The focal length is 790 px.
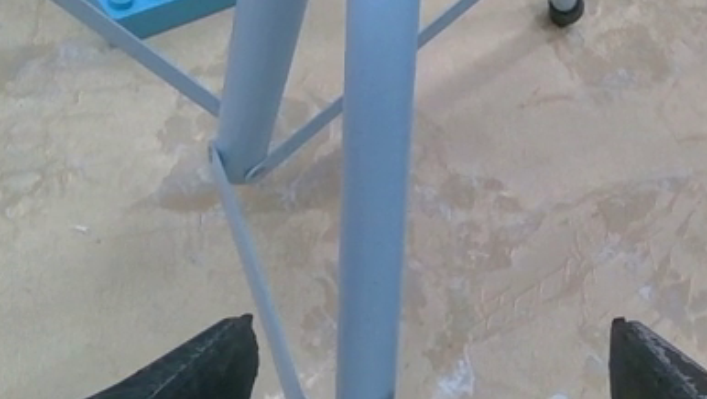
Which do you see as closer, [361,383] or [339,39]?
[361,383]

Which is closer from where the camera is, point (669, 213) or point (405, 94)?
point (405, 94)

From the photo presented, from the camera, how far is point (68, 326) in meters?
0.303

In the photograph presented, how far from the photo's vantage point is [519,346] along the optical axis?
338 mm

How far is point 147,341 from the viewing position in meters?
0.306

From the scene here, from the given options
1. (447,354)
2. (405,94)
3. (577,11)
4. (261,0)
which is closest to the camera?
(405,94)

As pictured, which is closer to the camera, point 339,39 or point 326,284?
point 326,284

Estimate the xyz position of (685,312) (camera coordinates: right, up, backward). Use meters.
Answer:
(0.163, -0.055, -0.366)

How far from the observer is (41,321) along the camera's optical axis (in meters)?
0.301

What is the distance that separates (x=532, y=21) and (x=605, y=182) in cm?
10.4

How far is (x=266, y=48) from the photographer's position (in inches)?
9.17

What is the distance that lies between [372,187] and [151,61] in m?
0.234

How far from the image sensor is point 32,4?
0.363m

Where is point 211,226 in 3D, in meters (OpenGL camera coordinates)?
(-0.056, -0.011, -0.333)

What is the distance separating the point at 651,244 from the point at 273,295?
19.0 cm

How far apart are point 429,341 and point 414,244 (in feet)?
0.147

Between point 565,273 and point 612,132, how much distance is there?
9.4 cm

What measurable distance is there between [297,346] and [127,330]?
63 mm

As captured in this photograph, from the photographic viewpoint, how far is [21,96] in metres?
0.341

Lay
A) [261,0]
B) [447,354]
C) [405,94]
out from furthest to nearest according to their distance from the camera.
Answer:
[447,354] > [261,0] > [405,94]

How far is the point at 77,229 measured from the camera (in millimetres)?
321

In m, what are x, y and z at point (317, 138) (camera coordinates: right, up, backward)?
(-0.015, 0.028, -0.364)

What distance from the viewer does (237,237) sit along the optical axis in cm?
32.4
